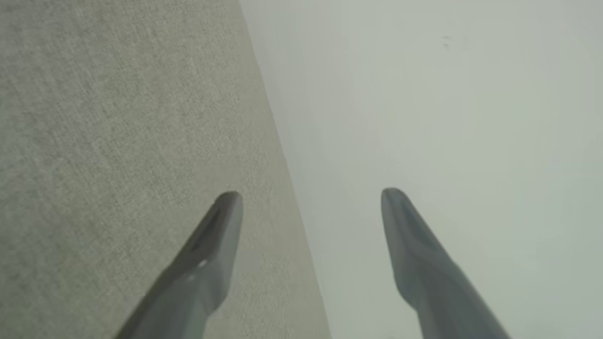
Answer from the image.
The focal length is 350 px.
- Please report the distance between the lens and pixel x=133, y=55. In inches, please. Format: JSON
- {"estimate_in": 7.7}
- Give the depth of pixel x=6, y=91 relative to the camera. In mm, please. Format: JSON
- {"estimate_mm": 133}
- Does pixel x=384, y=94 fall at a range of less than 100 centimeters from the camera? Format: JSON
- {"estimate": true}
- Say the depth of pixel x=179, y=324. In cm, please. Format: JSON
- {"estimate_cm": 6.5}
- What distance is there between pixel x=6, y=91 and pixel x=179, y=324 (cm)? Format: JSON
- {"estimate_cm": 12.3}
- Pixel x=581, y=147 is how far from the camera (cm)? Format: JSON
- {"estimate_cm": 58.0}
